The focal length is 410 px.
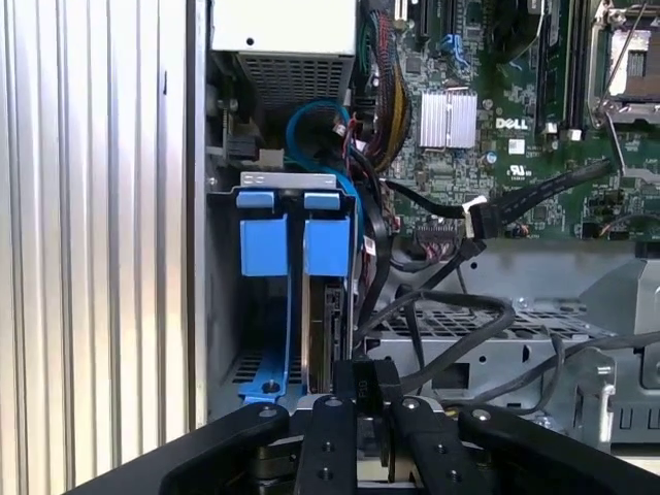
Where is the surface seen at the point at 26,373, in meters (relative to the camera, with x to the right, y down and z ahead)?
(-0.256, 0.103, 0.339)

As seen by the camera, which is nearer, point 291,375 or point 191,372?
point 191,372

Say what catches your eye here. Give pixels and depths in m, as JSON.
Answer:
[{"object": "blue-framed disk", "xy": [330, 334], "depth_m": 0.200}]

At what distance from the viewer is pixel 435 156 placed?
0.324 meters

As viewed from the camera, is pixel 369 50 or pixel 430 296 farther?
pixel 430 296

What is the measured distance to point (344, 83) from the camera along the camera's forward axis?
21.0 centimetres

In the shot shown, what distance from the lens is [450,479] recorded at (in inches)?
3.01

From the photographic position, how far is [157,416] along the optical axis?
34.8 centimetres

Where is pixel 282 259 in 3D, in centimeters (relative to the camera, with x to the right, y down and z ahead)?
(-2.3, 0.3, 19.1)

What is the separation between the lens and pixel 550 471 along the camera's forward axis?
0.085 meters

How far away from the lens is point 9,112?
0.325 metres

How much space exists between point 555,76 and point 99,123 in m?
0.359

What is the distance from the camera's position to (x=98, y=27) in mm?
325

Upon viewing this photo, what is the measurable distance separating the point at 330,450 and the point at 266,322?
0.251 metres

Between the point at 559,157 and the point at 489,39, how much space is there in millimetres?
109

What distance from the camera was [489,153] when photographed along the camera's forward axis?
12.63 inches

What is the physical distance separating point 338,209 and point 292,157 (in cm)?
7.7

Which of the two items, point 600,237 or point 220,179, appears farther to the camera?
point 600,237
